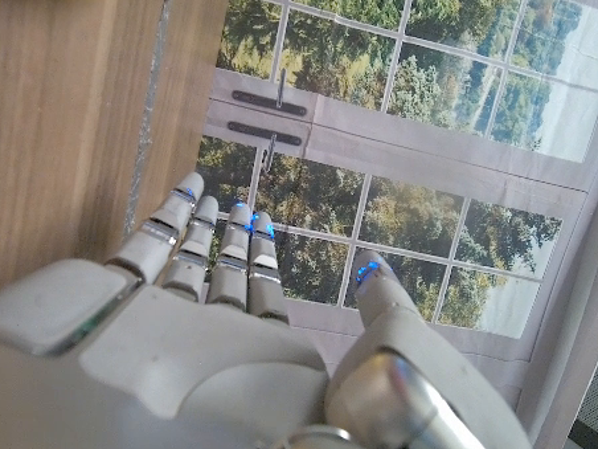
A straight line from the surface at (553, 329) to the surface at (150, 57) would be 82.1 cm long.
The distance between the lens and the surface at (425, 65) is 53.5 cm.
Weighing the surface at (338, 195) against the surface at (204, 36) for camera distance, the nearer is the surface at (204, 36).
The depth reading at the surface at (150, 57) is 21.1 cm.
